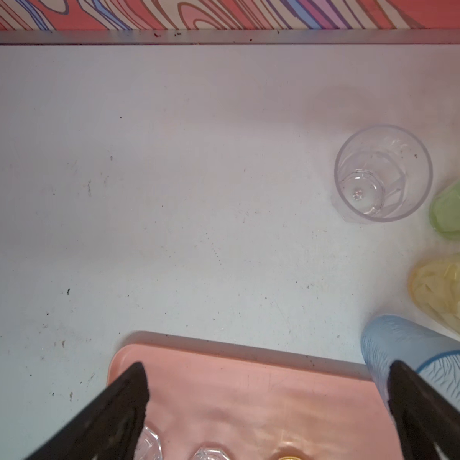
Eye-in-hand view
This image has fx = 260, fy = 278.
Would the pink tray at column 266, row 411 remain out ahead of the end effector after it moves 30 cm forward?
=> No
